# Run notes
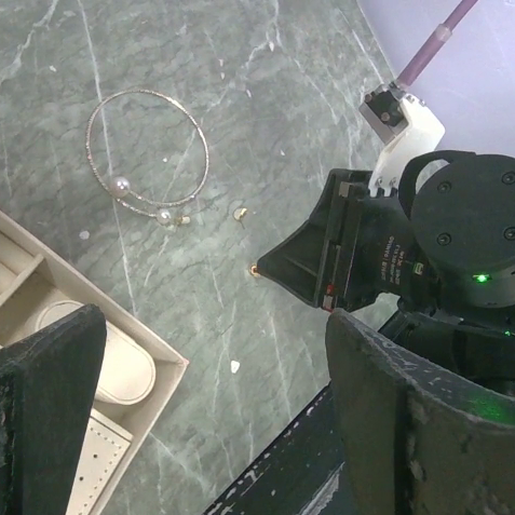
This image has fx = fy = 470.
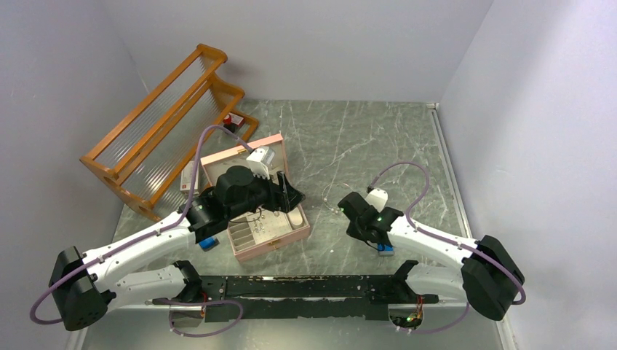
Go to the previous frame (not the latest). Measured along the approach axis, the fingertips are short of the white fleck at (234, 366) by 3.8 in.
